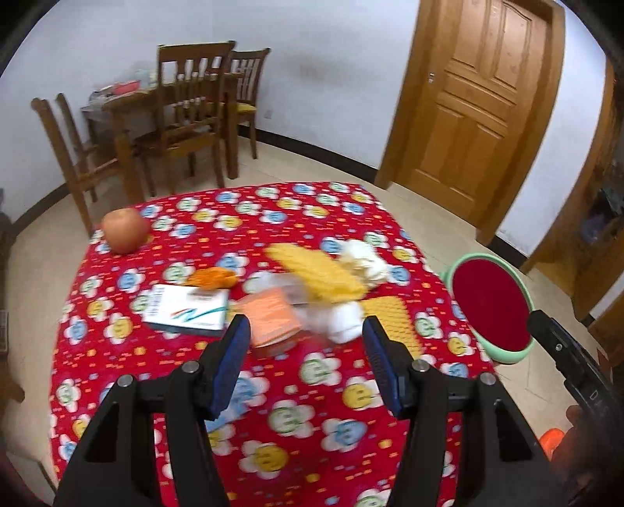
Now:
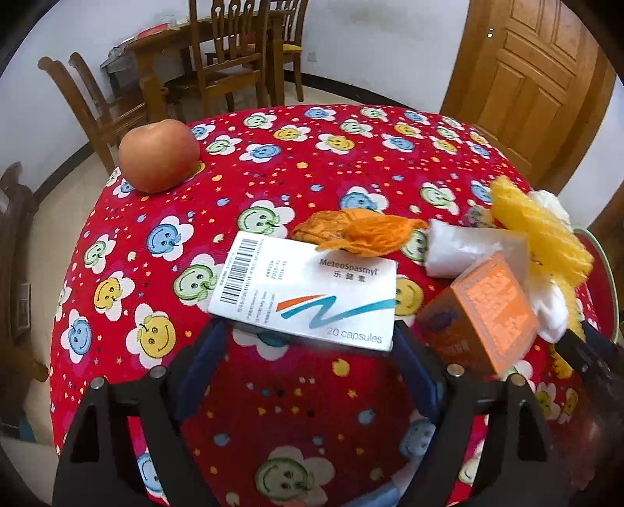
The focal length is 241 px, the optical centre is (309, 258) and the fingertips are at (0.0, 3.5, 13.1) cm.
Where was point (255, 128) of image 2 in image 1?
[184, 211]
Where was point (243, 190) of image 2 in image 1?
[170, 256]
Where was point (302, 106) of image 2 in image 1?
[217, 191]
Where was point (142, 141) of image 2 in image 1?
[115, 223]
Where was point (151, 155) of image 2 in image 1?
[120, 232]
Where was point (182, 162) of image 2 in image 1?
[138, 236]
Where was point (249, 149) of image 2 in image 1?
[178, 228]
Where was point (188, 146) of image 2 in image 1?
[141, 226]
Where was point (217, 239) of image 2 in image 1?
[153, 282]
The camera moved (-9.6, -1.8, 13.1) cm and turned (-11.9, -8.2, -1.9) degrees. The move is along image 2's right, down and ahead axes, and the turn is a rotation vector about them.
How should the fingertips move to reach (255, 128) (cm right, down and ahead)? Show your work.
Same point in image 1: (184, 211)
Lens distortion: too large to triangulate
Depth ≈ 23.5 cm
Right of the camera ≈ -6.0 cm
Down from the camera ≈ -14.4 cm
Offset = (right, down, depth) - fingertips = (-6.0, -14.4, 23.5) - (0.0, 3.5, 13.1) = (-6.0, -17.9, 10.4) cm
Would the fingertips close on that exact spot? no
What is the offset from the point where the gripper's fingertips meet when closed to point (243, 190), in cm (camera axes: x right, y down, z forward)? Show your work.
Same point in image 1: (170, 256)
Lens distortion: too large to triangulate
Depth ≈ 17.8 cm
Right of the camera ≈ -5.1 cm
Down from the camera ≈ -5.2 cm
Offset = (right, down, depth) - fingertips = (-5.1, -5.2, 17.8) - (0.0, 3.5, 13.1) = (-5.1, -8.7, 4.7) cm
Would the fingertips close on that exact spot? no
